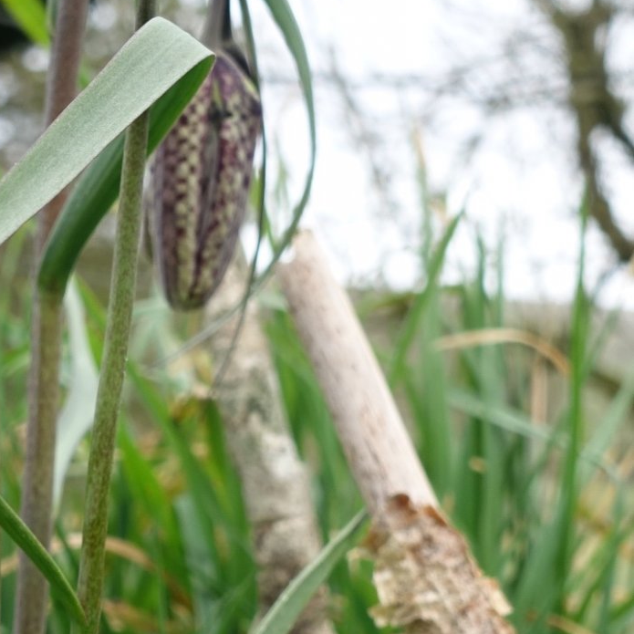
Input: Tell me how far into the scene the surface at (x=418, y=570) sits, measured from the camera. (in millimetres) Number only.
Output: 246
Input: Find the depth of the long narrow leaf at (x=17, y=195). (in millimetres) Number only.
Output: 177
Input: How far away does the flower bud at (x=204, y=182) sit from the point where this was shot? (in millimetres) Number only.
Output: 268
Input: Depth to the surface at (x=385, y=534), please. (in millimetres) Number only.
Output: 248
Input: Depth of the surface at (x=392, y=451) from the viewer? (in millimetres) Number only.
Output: 256
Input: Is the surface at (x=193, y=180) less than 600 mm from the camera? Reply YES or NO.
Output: YES
